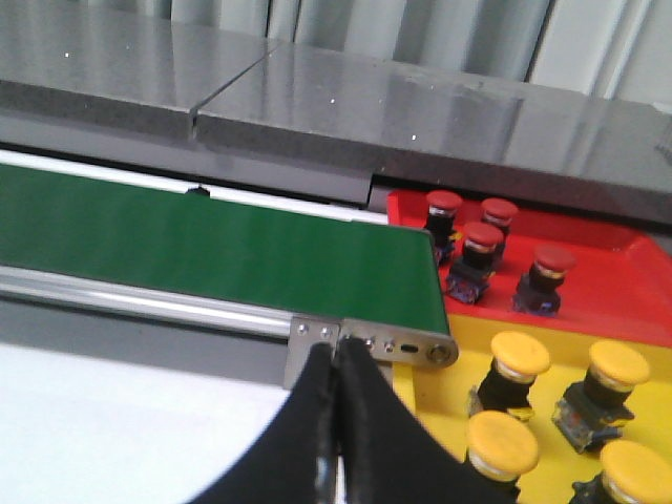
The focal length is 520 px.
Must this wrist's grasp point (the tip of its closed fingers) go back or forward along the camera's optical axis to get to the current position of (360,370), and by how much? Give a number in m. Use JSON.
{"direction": "back", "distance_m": 0.020}

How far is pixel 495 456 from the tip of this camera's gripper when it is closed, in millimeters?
184

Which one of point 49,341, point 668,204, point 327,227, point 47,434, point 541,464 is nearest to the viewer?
point 47,434

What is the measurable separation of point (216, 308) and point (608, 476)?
0.809ft

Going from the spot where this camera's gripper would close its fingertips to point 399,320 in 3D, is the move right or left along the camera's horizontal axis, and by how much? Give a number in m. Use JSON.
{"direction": "right", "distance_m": 0.043}

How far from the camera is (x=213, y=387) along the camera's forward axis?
0.372m

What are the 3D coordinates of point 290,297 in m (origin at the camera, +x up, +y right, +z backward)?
(-0.040, -0.030, -0.362)

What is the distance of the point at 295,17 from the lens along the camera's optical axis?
1169 millimetres

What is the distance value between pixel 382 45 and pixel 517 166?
707mm

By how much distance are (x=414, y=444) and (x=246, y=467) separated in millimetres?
23

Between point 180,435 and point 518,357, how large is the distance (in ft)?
0.727

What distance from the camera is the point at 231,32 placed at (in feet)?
3.701

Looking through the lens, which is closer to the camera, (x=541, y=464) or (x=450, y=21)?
(x=541, y=464)

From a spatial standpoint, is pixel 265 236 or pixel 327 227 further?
pixel 327 227

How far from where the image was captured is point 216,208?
0.463 meters

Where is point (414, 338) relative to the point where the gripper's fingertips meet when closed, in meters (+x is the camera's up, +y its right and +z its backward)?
(-0.034, 0.052, -0.231)

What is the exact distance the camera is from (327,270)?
401mm

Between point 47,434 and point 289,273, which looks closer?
point 47,434

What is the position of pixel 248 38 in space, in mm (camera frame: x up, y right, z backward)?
(424, -177, -1093)

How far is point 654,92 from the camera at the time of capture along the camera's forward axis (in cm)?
115.0

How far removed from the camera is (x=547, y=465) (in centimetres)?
35.3

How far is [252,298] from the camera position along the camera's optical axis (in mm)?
354

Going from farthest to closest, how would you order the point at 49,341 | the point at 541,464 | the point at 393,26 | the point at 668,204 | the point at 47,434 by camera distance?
the point at 393,26, the point at 668,204, the point at 49,341, the point at 541,464, the point at 47,434

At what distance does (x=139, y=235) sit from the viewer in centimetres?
40.4

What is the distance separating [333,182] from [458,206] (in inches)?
7.30

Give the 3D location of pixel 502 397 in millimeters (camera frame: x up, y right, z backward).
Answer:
(-104, 113, -345)

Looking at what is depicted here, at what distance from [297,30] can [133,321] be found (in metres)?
0.939
